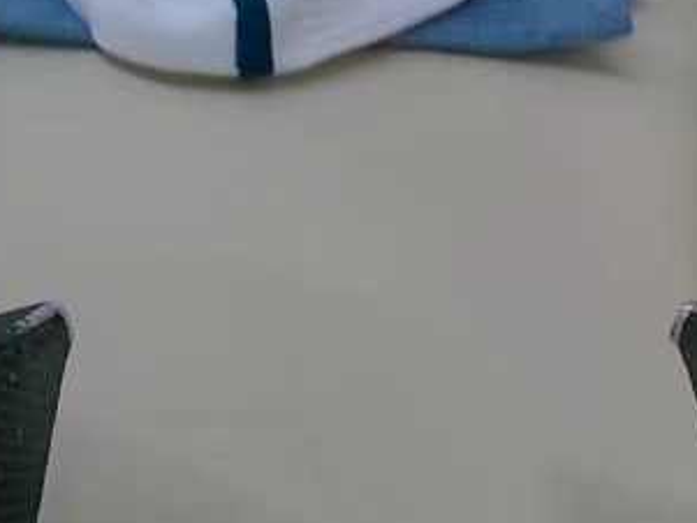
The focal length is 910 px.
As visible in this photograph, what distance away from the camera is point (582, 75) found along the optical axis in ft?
0.831

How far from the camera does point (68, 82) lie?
20.6cm

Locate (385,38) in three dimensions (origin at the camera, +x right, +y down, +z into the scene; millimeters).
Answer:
(9, -58, 234)

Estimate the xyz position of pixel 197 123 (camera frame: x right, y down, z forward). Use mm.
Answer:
(-34, -31, 203)

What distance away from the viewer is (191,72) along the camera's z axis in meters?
0.212

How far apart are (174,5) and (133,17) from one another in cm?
1.0

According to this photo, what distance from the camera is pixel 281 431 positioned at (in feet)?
0.485

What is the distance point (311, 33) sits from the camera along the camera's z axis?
0.218 metres

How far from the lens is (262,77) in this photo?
0.718ft

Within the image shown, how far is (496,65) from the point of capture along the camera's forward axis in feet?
0.815

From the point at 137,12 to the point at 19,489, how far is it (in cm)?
14.5

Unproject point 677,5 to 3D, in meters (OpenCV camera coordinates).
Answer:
(0.101, -0.079, 0.282)

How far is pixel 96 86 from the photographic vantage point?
0.676 feet

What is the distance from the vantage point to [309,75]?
22.4 centimetres
